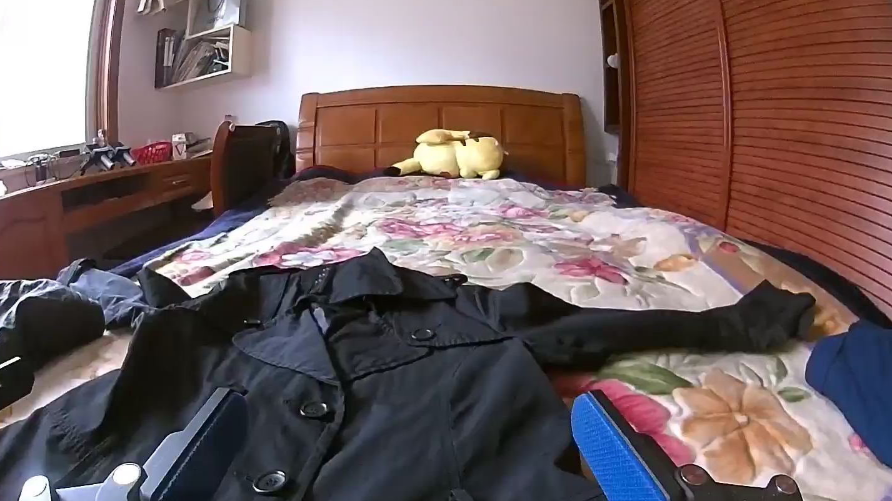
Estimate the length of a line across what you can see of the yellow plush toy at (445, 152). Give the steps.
Actual size ≈ 38.8 cm
Edges: (414, 151), (503, 156)
Apparent size = √((503 − 414)² + (156 − 151)²) = 89 px
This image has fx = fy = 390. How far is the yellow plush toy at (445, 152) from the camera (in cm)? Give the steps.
Distance from the camera = focal length × actual size / apparent size = 390 × 38.8 / 89 = 170.0 cm
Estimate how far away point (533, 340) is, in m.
0.370
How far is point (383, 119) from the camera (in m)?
1.821
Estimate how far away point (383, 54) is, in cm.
179.0
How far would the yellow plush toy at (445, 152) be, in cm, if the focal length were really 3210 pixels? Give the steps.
Distance from the camera = focal length × actual size / apparent size = 3210 × 38.8 / 89 = 1399.4 cm
